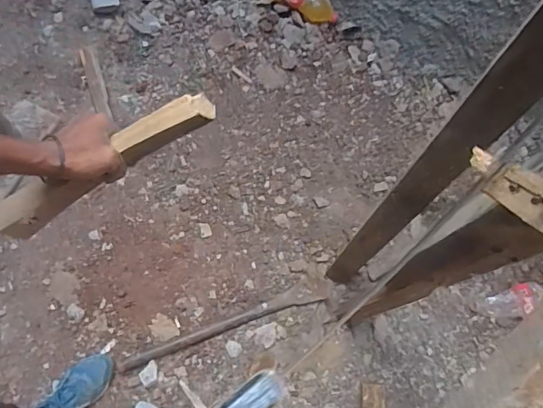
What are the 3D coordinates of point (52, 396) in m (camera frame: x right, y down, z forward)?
(-0.576, 0.507, 1.192)

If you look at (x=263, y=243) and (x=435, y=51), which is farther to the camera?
(x=435, y=51)

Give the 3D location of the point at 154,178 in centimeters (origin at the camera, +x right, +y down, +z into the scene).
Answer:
(-37.6, -8.2, 149.6)

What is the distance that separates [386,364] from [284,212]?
1.718 feet

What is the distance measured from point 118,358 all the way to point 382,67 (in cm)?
131.1

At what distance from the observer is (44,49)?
1709 millimetres

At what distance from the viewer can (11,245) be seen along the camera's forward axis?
140.3cm

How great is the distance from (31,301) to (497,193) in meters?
1.328

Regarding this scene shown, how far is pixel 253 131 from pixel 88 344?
2.778 ft

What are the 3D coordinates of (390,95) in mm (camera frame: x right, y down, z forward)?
(410, -374, 1686)

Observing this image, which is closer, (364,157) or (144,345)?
(144,345)

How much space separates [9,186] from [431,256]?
1215 mm

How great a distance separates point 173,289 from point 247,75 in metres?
0.806

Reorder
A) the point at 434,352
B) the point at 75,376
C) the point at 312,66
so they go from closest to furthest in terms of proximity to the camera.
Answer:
1. the point at 75,376
2. the point at 434,352
3. the point at 312,66

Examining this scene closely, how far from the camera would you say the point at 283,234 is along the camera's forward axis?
1443mm

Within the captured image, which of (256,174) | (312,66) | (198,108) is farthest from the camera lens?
(312,66)

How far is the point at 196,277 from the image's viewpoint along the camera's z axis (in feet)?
4.461

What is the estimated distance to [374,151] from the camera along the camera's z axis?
5.318ft

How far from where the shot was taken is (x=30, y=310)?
4.395 feet

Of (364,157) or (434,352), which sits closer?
(434,352)

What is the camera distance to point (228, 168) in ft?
5.004

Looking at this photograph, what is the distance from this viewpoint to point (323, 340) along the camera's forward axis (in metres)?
1.331

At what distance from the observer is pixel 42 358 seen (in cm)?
129.2
